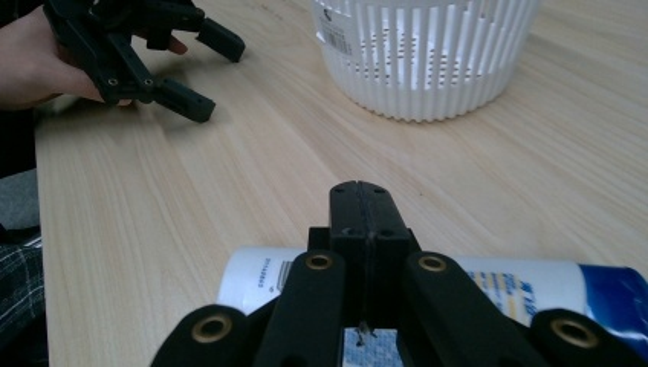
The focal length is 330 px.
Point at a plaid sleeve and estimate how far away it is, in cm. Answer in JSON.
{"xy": [20, 259], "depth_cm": 24.1}
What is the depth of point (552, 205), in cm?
17.9
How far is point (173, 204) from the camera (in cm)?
22.9
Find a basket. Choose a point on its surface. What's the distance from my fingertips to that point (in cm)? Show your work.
Where the fingertips would meet: pixel (349, 202), depth ≈ 11.2 cm
Basket: pixel (419, 54), depth ≈ 18.5 cm
Forward = object depth − fingertip depth = 18.5 − 11.2 = 7.3 cm
Right of the fingertips ≈ 4.5 cm
Down from the fingertips ≈ -7.9 cm
Straight-line distance = √(forward² + right² + down²) = √(7.3² + 4.5² + (-7.9)²) = 11.7 cm
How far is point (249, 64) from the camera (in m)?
0.315
